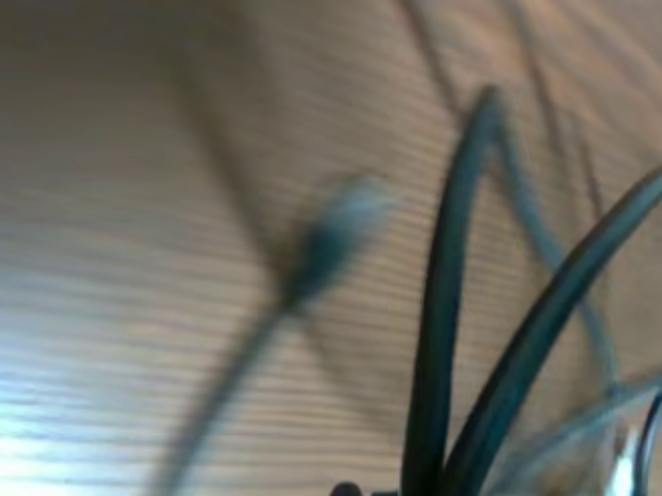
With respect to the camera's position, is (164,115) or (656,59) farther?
(656,59)

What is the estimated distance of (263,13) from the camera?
0.550 feet

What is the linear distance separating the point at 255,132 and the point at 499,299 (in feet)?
0.352

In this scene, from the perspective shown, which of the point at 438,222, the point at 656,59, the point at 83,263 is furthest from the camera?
the point at 656,59

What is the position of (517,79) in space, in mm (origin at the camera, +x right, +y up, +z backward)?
(62, 55, -214)

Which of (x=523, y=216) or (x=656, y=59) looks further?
(x=656, y=59)

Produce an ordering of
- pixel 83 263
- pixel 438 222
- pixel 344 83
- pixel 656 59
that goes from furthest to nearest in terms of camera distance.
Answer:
pixel 656 59 → pixel 438 222 → pixel 344 83 → pixel 83 263

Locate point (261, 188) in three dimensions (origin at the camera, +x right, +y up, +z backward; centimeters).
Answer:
(-1.8, 1.5, -17.5)

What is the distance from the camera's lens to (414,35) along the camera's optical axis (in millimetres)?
191

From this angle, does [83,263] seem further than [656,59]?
No

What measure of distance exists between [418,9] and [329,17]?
0.030 m

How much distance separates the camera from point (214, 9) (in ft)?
0.530

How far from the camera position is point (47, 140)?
0.487 ft

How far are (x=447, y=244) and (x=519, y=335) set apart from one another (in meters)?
0.051

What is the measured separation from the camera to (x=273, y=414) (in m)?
0.188

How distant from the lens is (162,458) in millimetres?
174

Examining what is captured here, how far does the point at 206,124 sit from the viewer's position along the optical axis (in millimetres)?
165

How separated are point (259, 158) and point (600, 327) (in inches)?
6.40

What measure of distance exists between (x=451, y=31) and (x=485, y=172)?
4.6 centimetres

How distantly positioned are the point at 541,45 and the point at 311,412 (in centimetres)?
14.2

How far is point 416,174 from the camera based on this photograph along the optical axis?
20.0cm

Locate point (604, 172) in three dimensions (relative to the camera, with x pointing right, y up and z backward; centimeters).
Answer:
(10.5, 2.9, -24.5)

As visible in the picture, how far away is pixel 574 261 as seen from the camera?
0.246m
